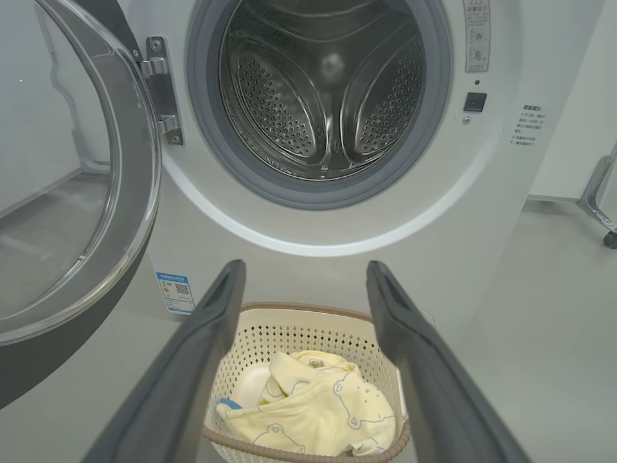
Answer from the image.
From the white washing machine seen at <472, 213>, how far is the cream basket seen at <306, 321>? Measure in centimeters. Number only.
Answer:
31.2
Give me the depth of the white washing machine seen at <472, 213>. Measure in centimeters. Number only.
Answer:
43.0
What's the distance from my viewpoint to the point at <130, 163>? Measure in centimeters. Number only.
Answer:
33.5
How far does the cream basket seen at <306, 321> lie from the point of view of this shot? Measure in centimeters. Number only.
Answer:
54.7
Which of the point at <72, 440> and the castor leg seen at <614, 237> is the camera farther from?
Answer:
castor leg seen at <614, 237>
I need to know if the point at <531, 155> is closer than 20 cm to the camera. (Y/N)
Answer:
N
how far apart the point at <336, 213> and the castor leg seen at <614, 237>
Measure in centimeters. Number only.
Answer:
99.5
